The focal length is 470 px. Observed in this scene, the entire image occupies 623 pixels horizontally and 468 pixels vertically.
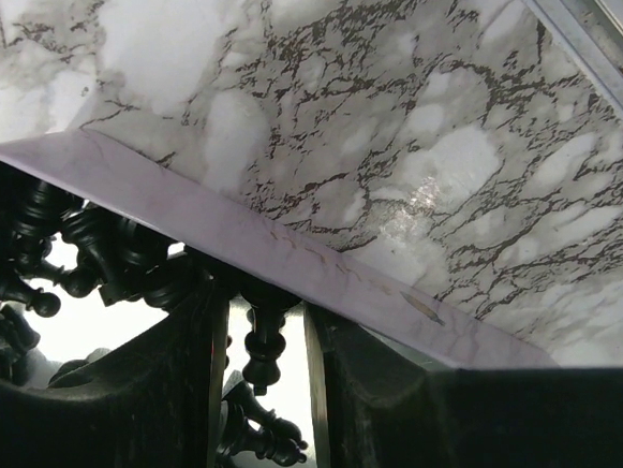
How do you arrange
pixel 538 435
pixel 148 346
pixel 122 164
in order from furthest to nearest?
pixel 122 164, pixel 148 346, pixel 538 435

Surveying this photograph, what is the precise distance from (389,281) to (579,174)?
6.8cm

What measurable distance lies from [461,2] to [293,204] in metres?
0.076

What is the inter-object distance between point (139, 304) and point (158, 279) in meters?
0.027

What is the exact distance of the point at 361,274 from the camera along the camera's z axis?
0.147 m

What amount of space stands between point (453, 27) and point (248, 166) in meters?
0.072

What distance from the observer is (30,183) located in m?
0.126

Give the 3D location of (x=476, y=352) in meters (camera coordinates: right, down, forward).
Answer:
(0.049, 0.035, 0.141)

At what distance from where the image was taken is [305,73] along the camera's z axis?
0.137 meters

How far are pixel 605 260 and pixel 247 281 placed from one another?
0.119 metres

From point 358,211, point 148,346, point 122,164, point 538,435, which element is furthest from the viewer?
point 358,211

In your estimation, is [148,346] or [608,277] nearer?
[148,346]

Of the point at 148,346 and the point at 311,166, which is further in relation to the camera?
the point at 311,166

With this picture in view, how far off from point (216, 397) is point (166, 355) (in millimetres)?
44

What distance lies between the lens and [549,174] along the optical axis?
15.0 cm

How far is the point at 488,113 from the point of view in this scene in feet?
0.471

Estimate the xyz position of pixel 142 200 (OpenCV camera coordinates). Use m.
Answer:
(-0.043, -0.008, 0.114)

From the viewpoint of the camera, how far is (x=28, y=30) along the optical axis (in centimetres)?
12.9

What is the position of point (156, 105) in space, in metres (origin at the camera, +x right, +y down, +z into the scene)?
(-0.047, -0.039, 0.137)

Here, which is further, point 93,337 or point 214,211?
point 93,337

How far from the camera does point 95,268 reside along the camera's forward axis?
0.437 feet

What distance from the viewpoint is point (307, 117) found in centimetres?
14.1

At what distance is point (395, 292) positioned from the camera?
0.148 meters
